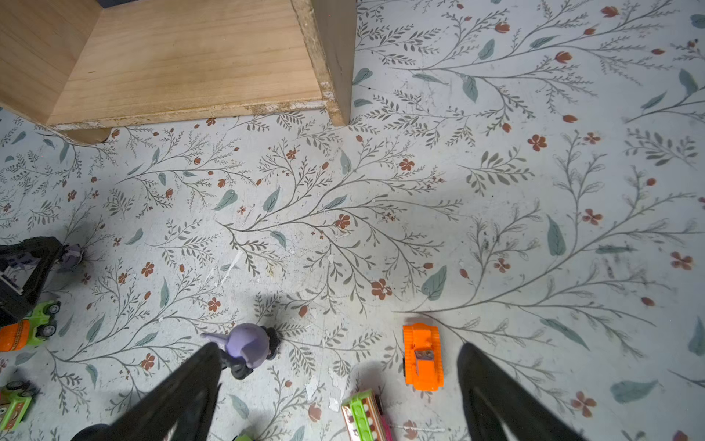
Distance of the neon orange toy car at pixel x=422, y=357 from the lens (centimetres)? 18.6 cm
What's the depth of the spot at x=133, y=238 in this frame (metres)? 0.318 m
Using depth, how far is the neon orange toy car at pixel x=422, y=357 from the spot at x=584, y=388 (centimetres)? 12.3 cm
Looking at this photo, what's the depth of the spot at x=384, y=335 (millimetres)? 225 mm
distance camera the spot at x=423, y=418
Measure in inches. 7.9 in
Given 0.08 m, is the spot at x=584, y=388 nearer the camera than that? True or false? false
